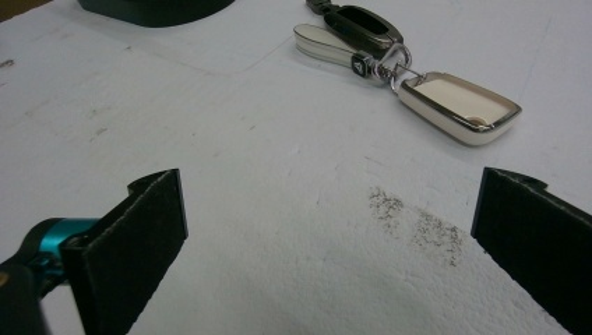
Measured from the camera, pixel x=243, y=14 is 0.350 meters away.
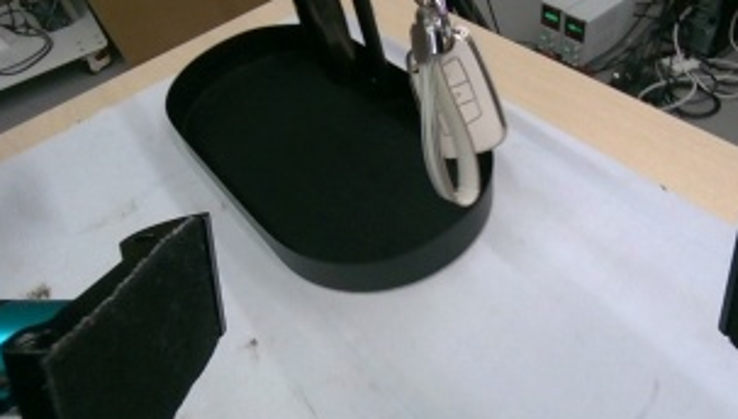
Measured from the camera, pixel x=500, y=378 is 0.256 meters away.
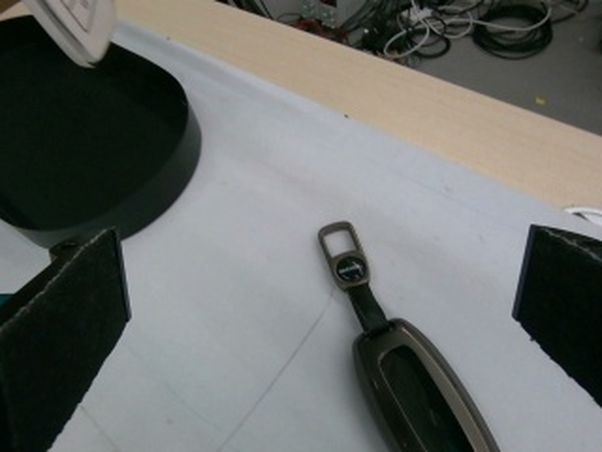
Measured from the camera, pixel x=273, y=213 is 0.256 meters away.
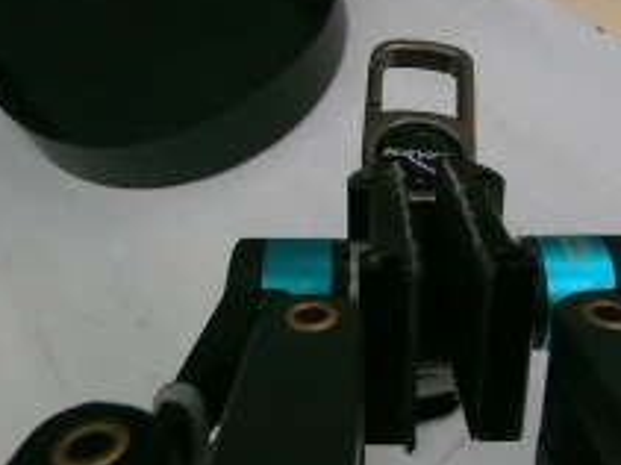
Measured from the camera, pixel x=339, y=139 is 0.248 meters away.
